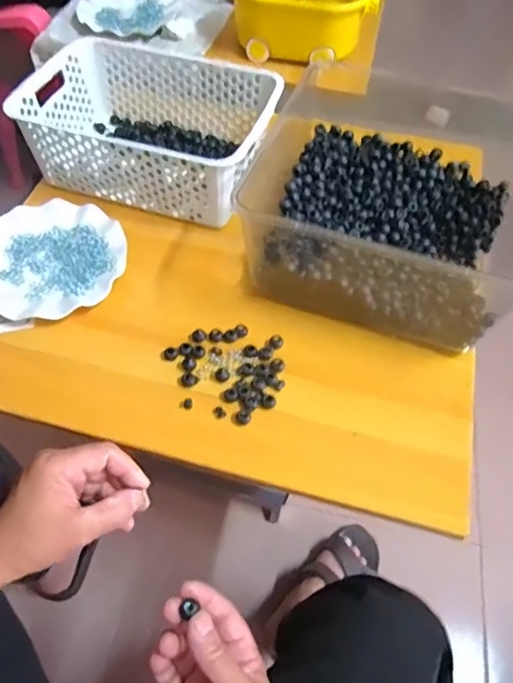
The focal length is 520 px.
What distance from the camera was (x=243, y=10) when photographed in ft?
2.876

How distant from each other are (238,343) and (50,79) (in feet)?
1.470

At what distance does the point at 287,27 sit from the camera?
2.872 ft

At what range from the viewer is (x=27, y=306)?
1.895ft

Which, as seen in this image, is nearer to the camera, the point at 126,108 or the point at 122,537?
the point at 126,108

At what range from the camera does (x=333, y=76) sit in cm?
88.3

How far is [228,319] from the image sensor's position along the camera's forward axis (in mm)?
604

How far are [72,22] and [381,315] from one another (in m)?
0.837

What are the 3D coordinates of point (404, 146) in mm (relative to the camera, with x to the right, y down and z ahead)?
(190, -252, 680)

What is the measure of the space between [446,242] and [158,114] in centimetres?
45.6

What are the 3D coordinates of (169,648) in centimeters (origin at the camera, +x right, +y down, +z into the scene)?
(-6.3, 22.1, 36.5)

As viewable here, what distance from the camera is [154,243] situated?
25.67 inches

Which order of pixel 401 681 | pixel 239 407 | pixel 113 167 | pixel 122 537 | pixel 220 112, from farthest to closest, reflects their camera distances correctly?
pixel 122 537
pixel 220 112
pixel 113 167
pixel 239 407
pixel 401 681

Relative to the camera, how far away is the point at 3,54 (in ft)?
4.241

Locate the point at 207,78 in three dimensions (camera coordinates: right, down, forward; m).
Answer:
(-0.068, -0.361, 0.715)

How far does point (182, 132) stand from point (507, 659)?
1.178 m

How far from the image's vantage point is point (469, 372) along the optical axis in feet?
1.825

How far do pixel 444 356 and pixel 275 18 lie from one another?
65.1 cm

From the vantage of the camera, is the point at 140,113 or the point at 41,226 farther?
the point at 140,113

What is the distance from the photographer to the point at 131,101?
0.770 m

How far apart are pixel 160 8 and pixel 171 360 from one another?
0.767 meters

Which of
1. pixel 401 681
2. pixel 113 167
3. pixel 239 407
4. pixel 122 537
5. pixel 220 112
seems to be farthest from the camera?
pixel 122 537

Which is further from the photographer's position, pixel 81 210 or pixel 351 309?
pixel 81 210
